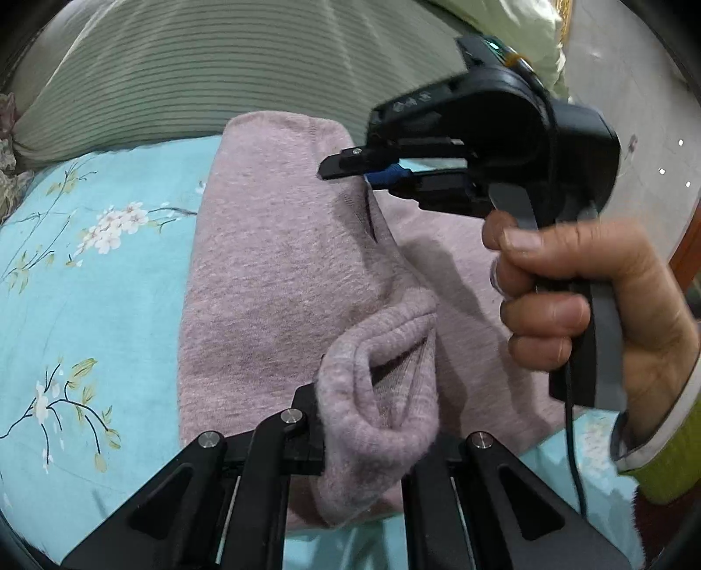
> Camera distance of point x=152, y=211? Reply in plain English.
Close to 216 mm.
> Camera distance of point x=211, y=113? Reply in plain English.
Close to 291 mm.
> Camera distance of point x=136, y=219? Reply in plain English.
Close to 208 mm.
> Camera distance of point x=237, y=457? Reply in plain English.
Close to 63 mm.
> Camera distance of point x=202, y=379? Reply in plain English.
Close to 106 mm.
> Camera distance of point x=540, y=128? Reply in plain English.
Close to 69 mm.
